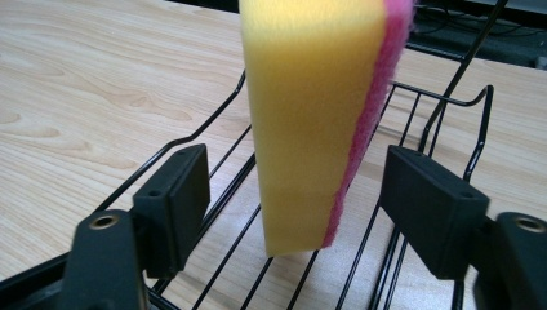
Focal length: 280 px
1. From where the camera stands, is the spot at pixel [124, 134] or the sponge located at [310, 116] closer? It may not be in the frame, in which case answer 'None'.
The sponge located at [310, 116].
